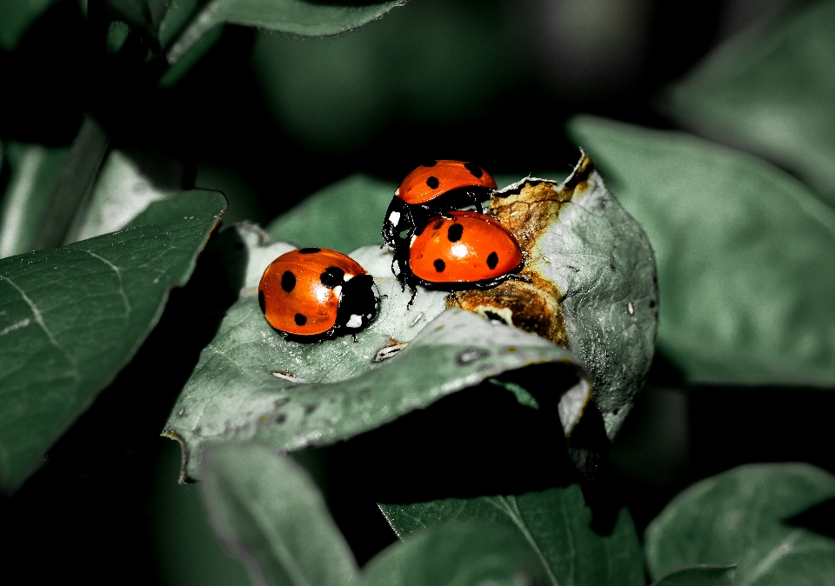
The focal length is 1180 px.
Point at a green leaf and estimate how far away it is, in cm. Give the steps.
Position in the image: (347, 367)
Opposite edges: (187, 384), (570, 353)
Apparent size = sqrt((570 - 187)^2 + (384 - 353)^2) = 384 px
Actual size: about 2.0 cm
Depth = focal length * actual size / apparent size = 1180 * 2.0 / 384 = 6.1 cm
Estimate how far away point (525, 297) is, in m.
0.065
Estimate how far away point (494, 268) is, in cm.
7.0
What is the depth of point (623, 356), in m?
0.068
